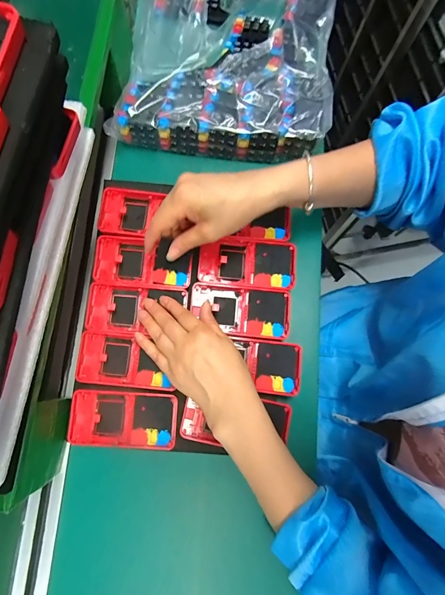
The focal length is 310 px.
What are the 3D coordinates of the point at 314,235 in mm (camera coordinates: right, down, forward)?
(121, -81, 446)

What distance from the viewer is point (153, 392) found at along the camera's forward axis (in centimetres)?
35.7

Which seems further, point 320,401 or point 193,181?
point 320,401

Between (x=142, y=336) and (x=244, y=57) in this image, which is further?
(x=244, y=57)

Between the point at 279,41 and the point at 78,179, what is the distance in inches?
16.51

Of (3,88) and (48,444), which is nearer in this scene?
(3,88)

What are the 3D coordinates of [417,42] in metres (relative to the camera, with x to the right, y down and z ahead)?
(0.328, -0.431, 0.611)

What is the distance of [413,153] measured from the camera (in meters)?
0.360

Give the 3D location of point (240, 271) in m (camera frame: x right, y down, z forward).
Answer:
(0.021, -0.032, 0.421)

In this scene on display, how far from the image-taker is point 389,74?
683mm

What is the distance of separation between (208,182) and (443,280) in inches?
9.63

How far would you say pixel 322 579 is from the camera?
263 mm

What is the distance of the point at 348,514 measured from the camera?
0.313 metres

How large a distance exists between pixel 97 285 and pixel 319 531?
35.0 centimetres

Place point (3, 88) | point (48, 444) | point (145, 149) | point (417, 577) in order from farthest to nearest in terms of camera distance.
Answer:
1. point (145, 149)
2. point (48, 444)
3. point (417, 577)
4. point (3, 88)

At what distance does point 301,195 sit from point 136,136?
24.6 cm

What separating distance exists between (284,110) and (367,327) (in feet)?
1.010

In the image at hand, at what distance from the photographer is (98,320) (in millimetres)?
380

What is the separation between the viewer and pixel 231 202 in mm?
331

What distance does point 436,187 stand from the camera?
371mm

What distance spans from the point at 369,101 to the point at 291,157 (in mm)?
450

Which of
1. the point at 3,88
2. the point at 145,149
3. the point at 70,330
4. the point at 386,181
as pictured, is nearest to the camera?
the point at 3,88

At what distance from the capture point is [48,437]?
1.027 feet
